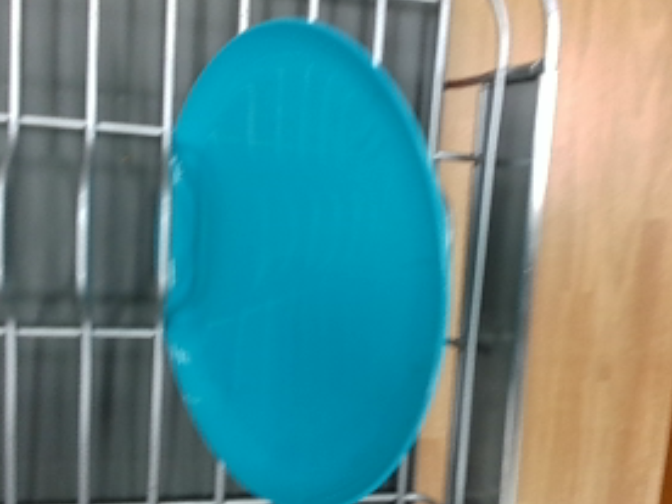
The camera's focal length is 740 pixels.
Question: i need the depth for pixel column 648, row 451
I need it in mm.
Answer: Roughly 466 mm.

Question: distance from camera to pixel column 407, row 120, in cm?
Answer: I'd estimate 21.9 cm.

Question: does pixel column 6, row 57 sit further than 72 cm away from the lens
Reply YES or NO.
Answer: NO

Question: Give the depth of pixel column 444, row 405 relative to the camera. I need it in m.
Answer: It's roughly 0.408 m from the lens.

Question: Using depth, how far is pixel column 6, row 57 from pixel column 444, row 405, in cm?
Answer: They're about 27.6 cm apart.

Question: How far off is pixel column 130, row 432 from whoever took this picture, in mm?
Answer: About 356 mm from the camera.

